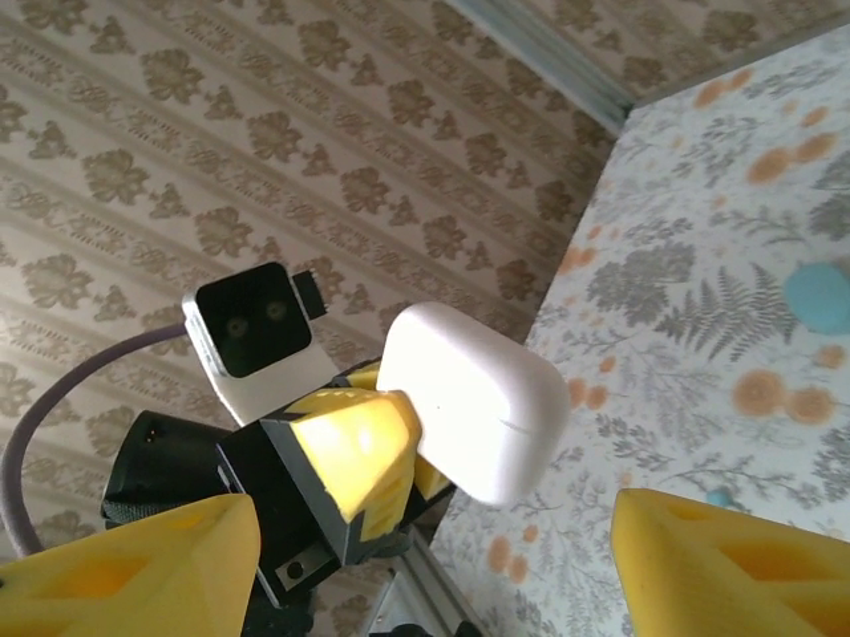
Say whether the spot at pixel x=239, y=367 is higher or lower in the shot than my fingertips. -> The spot at pixel x=239, y=367 is higher in the shot.
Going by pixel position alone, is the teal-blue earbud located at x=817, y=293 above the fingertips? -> Yes.
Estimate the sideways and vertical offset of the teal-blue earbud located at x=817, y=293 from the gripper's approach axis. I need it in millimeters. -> Move the gripper 287 mm right and 72 mm down.
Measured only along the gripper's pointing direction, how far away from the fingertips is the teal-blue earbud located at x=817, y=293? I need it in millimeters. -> Still 278 mm.
